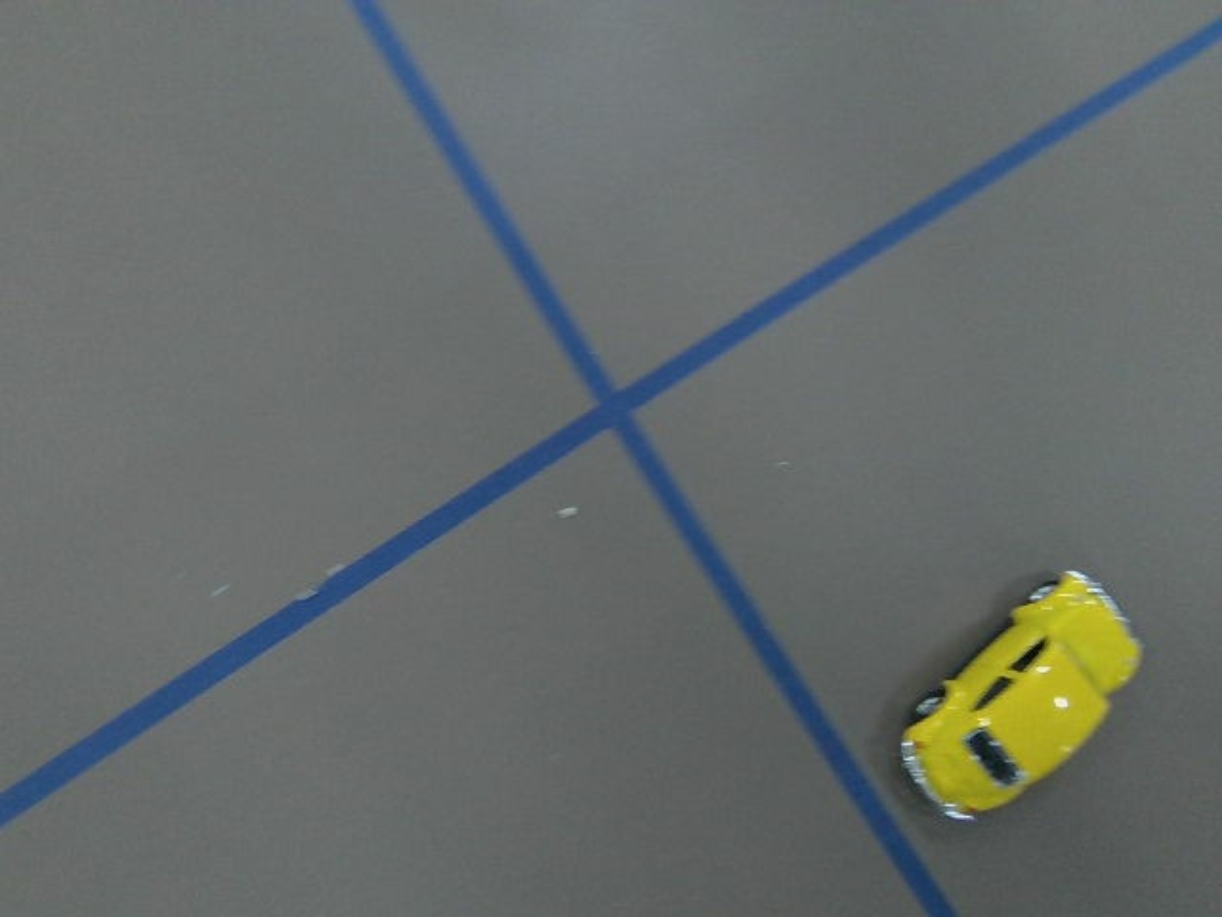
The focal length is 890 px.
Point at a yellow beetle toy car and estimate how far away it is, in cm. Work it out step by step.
Position in the image: (1007, 721)
Edges: (926, 794), (1117, 609)
Apparent size = √((1117 − 926)² + (794 − 609)²) = 266 px
Physical size ≈ 11.4 cm
Distance = focal length × physical size ÷ apparent size = 890 × 11.4 ÷ 266 = 38.1 cm
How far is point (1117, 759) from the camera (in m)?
0.39
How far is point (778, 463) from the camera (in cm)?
37.7
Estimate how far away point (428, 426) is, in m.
0.36
